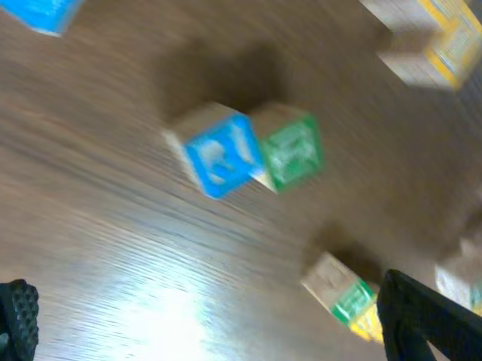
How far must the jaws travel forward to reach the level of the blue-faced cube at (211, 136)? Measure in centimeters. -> Looks like 6.1 cm.
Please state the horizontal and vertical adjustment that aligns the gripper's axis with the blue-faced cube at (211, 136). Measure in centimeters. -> You'd move 0.7 cm to the right and 2.8 cm up.
